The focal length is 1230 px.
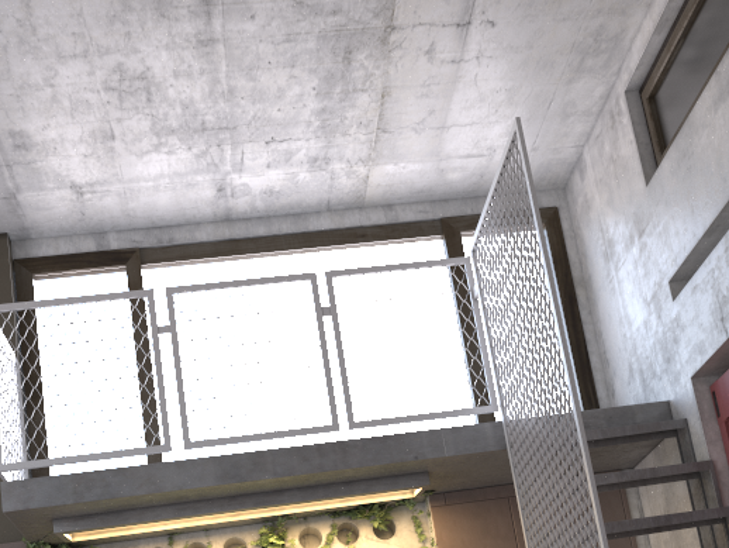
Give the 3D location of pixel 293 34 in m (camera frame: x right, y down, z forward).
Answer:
(-0.36, -1.19, 6.52)

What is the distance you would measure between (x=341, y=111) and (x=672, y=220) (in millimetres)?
1965

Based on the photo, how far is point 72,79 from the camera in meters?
6.59

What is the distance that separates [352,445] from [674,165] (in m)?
2.24

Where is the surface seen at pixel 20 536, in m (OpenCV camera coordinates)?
(-2.01, 1.52, 7.13)

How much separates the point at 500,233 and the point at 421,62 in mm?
1163

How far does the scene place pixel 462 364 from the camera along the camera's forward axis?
7946mm

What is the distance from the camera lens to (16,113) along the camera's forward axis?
6.79 metres

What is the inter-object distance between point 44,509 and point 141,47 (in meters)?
2.39

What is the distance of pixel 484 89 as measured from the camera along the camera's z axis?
23.8 feet

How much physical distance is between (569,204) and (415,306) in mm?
1295

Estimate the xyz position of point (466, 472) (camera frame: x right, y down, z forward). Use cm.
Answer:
(59, 114, 701)

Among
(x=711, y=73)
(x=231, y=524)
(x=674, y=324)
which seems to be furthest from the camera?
(x=231, y=524)

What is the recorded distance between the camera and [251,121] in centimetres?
719

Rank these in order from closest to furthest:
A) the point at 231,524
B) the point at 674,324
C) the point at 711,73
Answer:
the point at 711,73 < the point at 674,324 < the point at 231,524

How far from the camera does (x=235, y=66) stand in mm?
6697

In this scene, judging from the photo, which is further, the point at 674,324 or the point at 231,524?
the point at 231,524

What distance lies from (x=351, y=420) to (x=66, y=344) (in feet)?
7.05

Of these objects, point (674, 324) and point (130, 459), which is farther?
point (130, 459)

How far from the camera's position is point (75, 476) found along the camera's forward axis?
6420mm

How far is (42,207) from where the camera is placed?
7721 mm

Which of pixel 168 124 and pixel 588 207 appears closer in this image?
pixel 168 124

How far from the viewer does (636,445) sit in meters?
7.03
